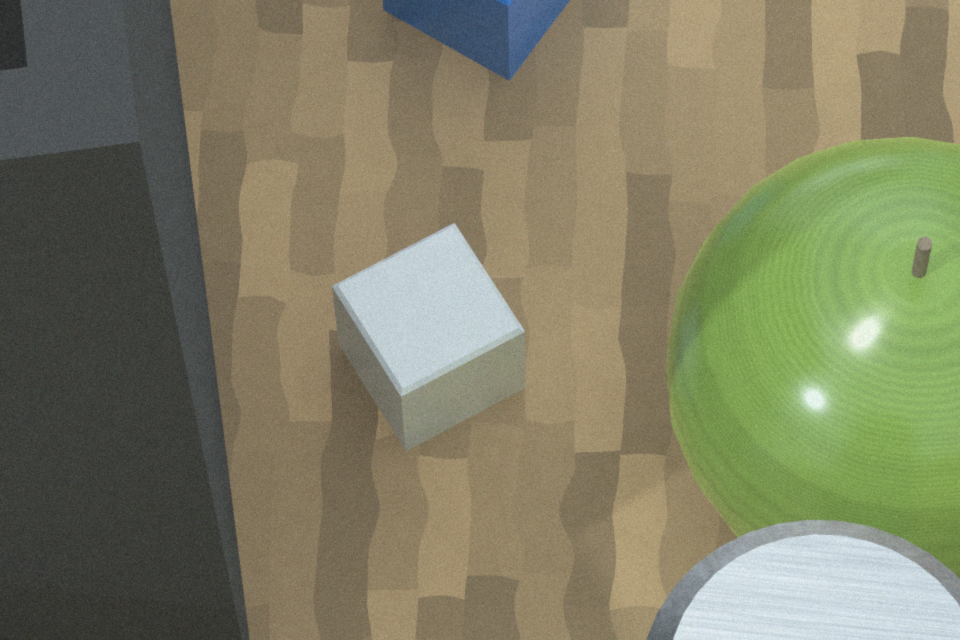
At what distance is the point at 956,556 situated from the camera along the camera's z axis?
24.40 inches

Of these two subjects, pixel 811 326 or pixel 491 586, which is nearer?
pixel 811 326

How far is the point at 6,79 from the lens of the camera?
0.464 m

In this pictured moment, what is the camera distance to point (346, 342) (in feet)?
2.237

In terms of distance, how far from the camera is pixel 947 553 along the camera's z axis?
2.030 feet

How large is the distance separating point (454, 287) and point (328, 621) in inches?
2.56

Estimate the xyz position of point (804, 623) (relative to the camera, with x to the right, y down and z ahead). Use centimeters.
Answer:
(4.6, 4.3, 52.1)

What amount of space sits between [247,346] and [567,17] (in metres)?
0.094

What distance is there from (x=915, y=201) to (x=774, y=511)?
0.190 feet

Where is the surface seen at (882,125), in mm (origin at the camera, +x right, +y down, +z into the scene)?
(78, -38, 710)

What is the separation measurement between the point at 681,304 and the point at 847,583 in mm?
124

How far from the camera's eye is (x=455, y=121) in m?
0.712

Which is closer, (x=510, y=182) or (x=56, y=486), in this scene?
(x=56, y=486)

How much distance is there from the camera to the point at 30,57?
0.465 m

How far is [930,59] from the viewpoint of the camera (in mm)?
716

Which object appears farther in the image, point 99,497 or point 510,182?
point 510,182

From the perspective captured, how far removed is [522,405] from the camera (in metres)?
0.685

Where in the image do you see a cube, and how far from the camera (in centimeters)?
(430,336), 66.3 centimeters
